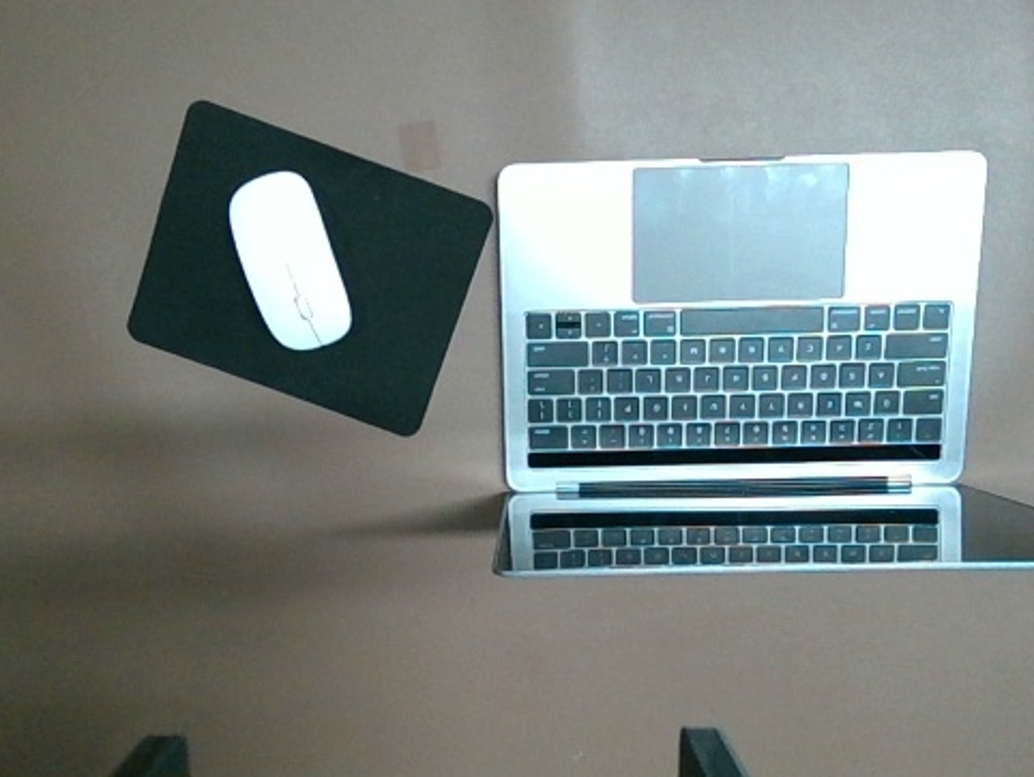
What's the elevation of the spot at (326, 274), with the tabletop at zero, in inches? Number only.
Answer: 0.7
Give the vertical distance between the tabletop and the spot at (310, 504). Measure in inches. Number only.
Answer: 0.0
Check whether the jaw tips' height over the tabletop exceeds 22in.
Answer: nope
